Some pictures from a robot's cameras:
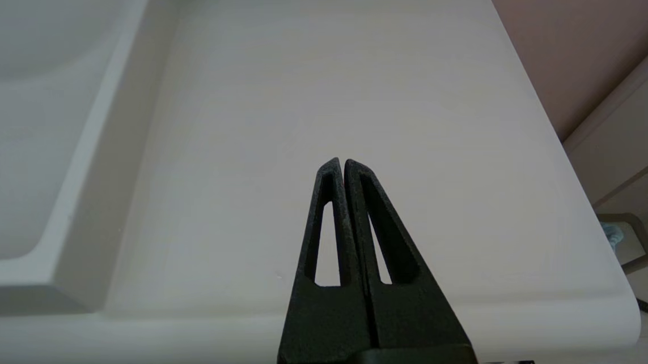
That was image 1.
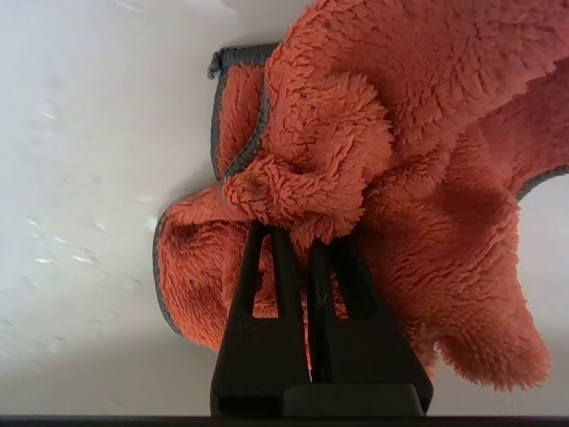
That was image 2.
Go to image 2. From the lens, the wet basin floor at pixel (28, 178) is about 0.132 m away.
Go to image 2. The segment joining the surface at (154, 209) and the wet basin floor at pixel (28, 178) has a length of 0.045 m.
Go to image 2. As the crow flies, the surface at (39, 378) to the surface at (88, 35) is 0.138 m.
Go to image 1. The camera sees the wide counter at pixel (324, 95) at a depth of 0.361 m.
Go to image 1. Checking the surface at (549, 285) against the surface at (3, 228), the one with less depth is the surface at (549, 285).
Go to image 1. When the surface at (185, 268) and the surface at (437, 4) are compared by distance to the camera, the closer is the surface at (185, 268).
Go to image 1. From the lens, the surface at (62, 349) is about 0.239 m away.
